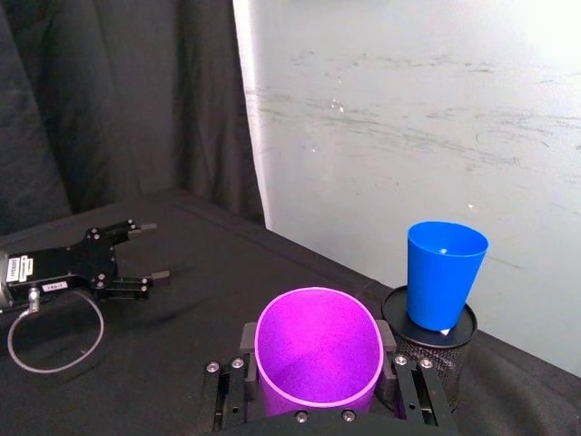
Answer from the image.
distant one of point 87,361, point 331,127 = point 331,127
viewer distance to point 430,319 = 31 cm
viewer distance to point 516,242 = 63 cm
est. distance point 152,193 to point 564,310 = 87 cm
